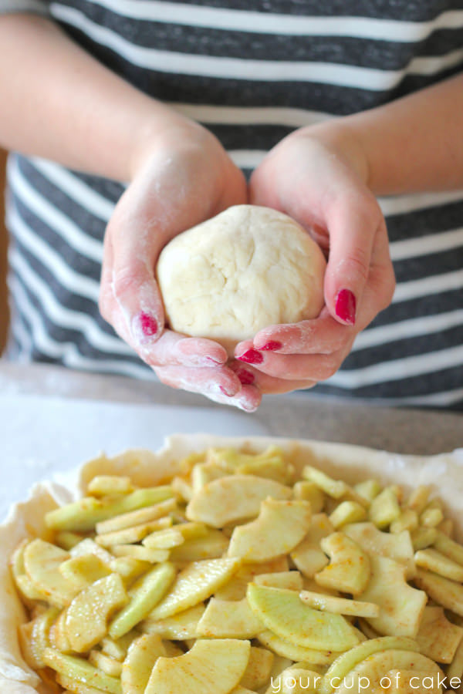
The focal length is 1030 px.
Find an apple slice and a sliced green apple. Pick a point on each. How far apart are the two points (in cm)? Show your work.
Apple slice: at (102, 508), depth ≈ 54.5 cm
Sliced green apple: at (299, 620), depth ≈ 47.6 cm
Offset across the image ≈ 10.8 cm
Depth offset = 54.5 - 47.6 = 6.9 cm
Straight-line distance = sqrt(offset across the image^2 + depth offset^2) = sqrt(10.8^2 + 6.9^2) = 12.8 cm
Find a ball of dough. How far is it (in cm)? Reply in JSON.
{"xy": [240, 274], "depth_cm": 51.2}
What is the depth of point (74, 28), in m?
0.641
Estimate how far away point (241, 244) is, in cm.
51.5
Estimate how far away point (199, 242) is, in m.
0.516
